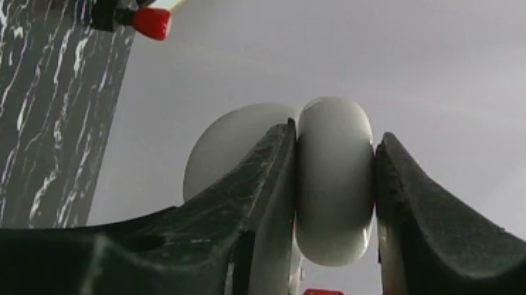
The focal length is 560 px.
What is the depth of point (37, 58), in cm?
45.5
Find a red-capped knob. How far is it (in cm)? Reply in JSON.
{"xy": [150, 21], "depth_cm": 59.7}
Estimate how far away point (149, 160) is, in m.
0.817
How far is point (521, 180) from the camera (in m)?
0.915
